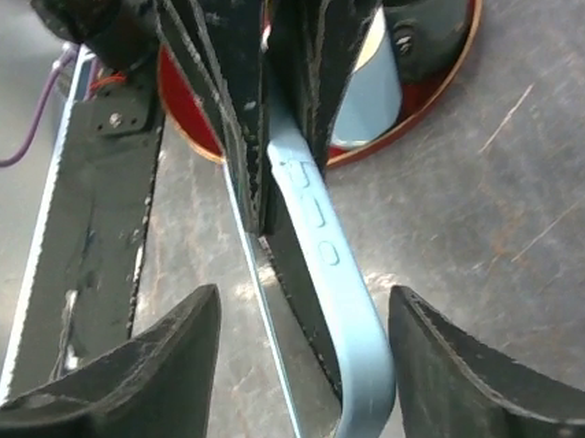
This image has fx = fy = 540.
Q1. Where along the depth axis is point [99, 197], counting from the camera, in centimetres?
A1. 52.1cm

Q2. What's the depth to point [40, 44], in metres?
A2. 0.651m

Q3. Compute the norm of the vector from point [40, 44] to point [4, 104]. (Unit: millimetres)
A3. 85mm

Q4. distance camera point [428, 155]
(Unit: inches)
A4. 16.5in

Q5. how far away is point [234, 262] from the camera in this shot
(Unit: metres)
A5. 0.444m

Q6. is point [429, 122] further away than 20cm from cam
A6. Yes

